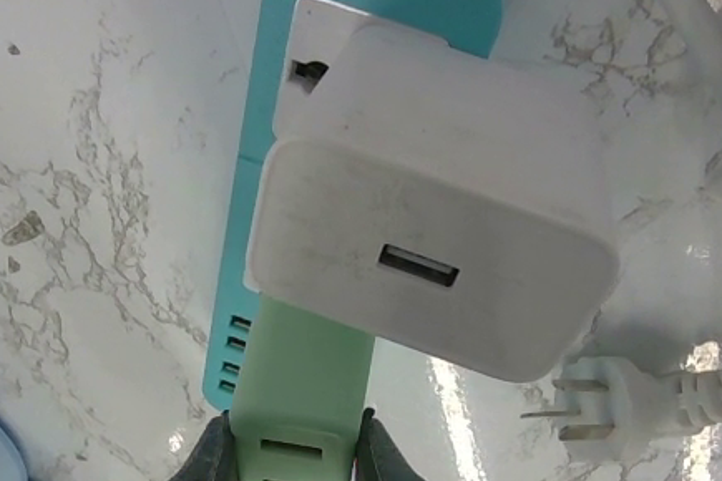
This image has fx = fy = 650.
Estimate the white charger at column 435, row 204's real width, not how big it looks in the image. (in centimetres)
5.1

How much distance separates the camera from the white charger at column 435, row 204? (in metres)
0.092

